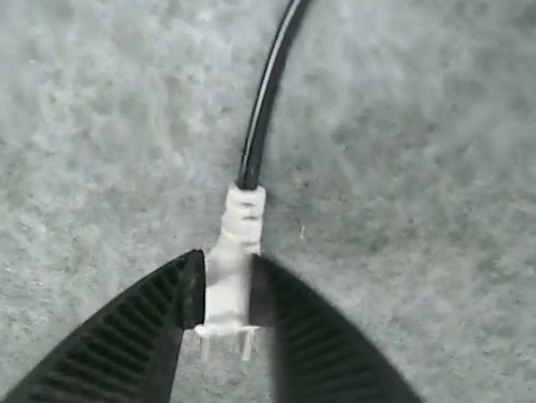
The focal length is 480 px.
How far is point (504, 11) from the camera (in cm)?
9.7
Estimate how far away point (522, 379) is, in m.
0.153
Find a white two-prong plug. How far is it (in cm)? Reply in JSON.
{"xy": [228, 262], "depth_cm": 12.3}
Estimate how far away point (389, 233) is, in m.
0.127
